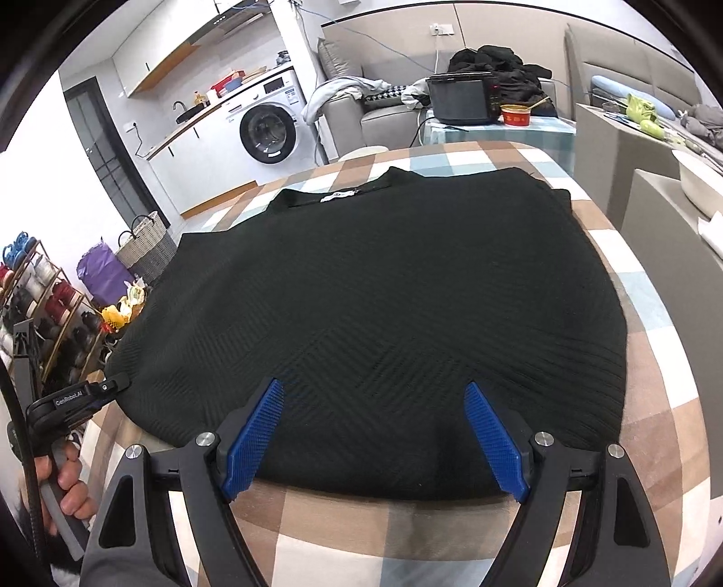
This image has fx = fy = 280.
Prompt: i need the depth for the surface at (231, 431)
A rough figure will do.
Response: Approx. 72 millimetres.

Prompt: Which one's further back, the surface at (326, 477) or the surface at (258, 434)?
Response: The surface at (326, 477).

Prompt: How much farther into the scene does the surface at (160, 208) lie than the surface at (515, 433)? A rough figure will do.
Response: Approx. 2164 millimetres.

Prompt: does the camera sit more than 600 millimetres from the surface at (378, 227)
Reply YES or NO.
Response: NO.

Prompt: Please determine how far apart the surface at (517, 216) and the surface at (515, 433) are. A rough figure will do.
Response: Approx. 233 millimetres.

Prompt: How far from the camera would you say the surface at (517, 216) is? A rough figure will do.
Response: Approx. 235 millimetres.

